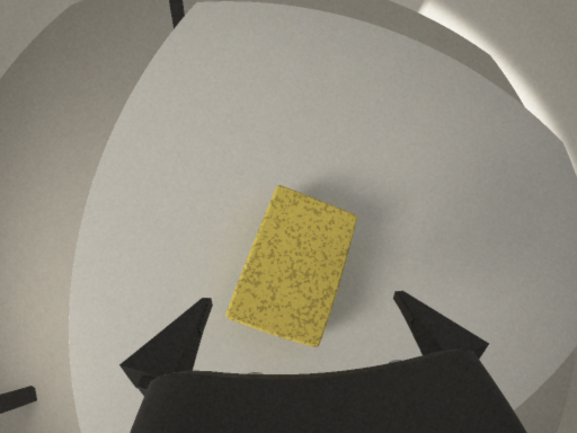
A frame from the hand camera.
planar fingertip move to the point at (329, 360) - 2.7 cm right, then 9.5 cm down
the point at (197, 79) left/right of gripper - left
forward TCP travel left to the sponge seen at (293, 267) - 5.5 cm
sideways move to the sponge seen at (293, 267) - 0.3 cm left
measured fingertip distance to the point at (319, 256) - 6.4 cm
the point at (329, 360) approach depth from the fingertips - 3.5 cm
